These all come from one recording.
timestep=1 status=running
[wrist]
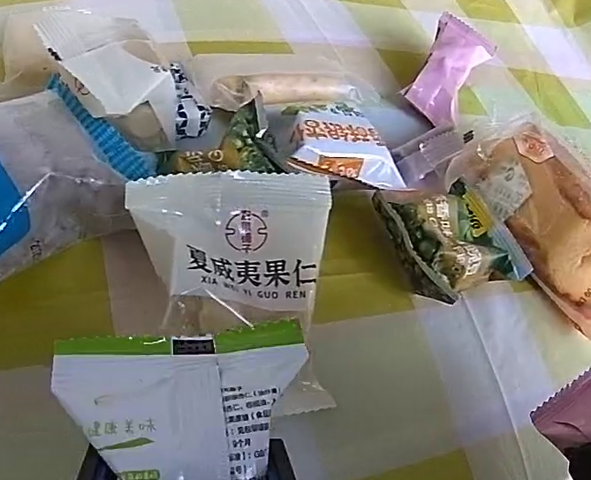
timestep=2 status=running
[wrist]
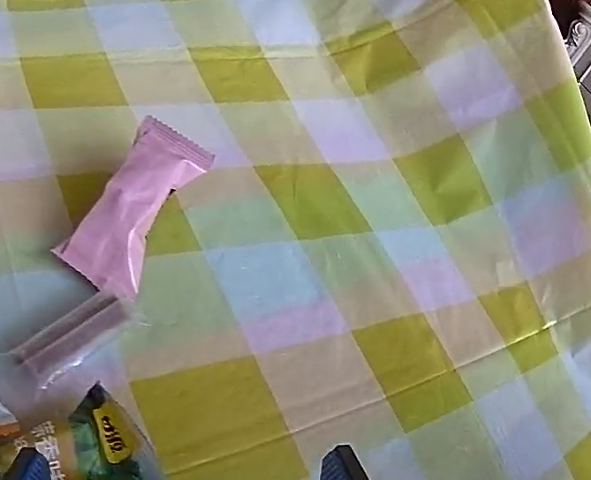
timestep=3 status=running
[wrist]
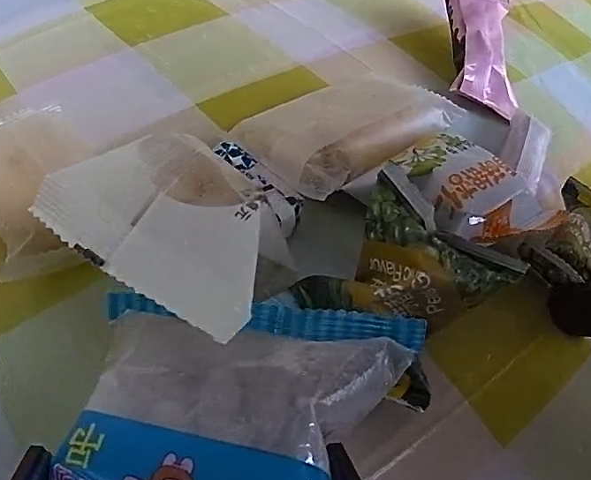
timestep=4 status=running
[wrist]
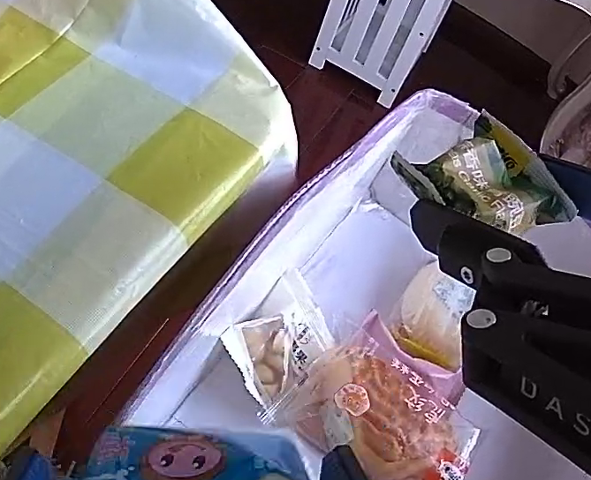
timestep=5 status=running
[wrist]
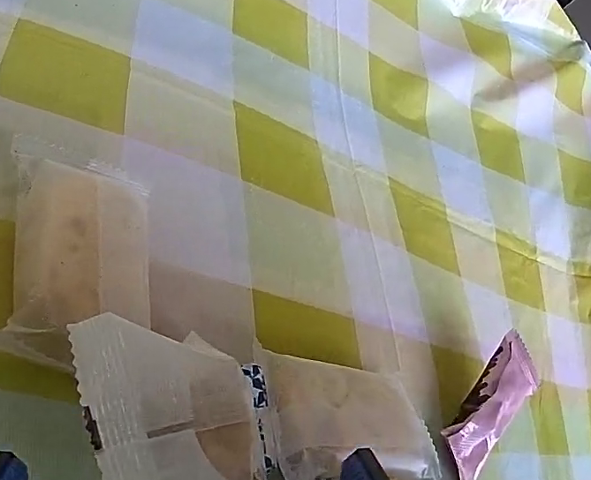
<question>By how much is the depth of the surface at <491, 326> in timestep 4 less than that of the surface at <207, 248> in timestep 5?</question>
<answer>8.9 cm</answer>
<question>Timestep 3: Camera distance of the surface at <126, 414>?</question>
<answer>9.6 cm</answer>
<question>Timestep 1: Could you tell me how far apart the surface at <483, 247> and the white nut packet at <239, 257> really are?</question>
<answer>10.5 cm</answer>
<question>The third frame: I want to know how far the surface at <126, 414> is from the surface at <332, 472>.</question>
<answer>4.1 cm</answer>
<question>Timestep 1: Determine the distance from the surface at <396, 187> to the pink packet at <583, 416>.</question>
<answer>11.4 cm</answer>
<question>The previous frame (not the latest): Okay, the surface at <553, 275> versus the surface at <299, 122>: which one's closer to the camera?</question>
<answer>the surface at <553, 275></answer>
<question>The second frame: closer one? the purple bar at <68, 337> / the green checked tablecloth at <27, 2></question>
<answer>the purple bar</answer>
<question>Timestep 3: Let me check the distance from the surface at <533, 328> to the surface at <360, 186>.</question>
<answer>7.4 cm</answer>
